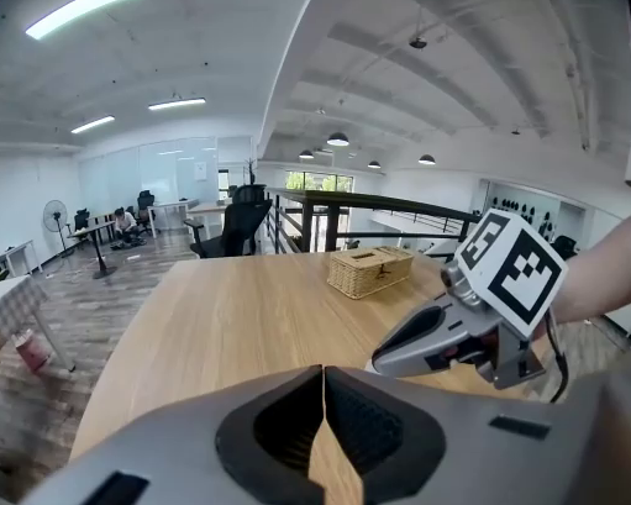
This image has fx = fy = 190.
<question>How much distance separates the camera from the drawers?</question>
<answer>I can't find the drawers in this picture.</answer>
<question>closer one? the wicker basket / the spot at (182, 194)</question>
<answer>The wicker basket</answer>
